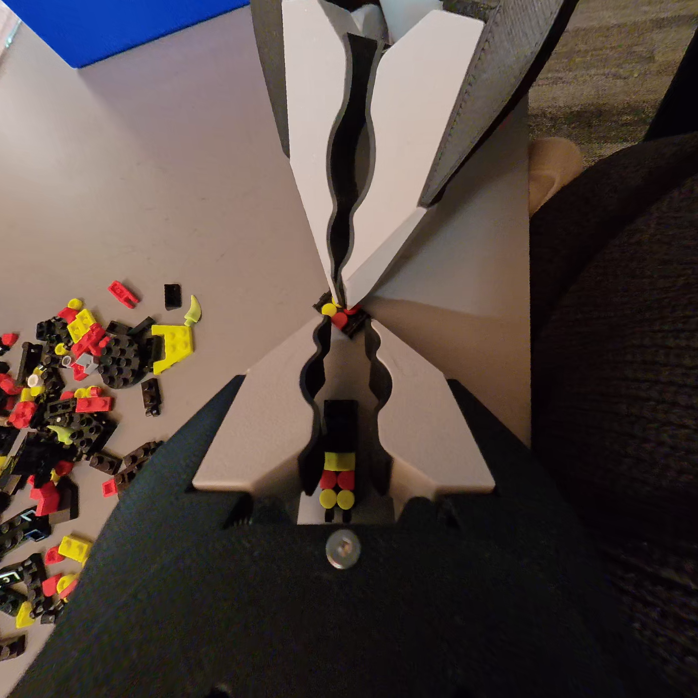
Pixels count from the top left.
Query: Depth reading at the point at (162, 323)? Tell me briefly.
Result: Maybe 18.1 cm.
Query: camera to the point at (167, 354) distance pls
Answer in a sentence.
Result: The camera is 17.0 cm from the point at (167, 354).
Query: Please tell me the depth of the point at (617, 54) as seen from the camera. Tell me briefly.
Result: Approximately 96.2 cm.
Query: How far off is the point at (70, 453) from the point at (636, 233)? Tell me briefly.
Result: About 29.5 cm apart.
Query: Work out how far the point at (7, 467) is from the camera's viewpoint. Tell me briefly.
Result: 17.5 cm or so.
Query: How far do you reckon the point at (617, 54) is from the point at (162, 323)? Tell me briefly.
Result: 158.4 cm
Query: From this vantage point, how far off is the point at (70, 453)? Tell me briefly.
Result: Looks like 16.7 cm.
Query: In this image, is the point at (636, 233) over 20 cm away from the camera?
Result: No
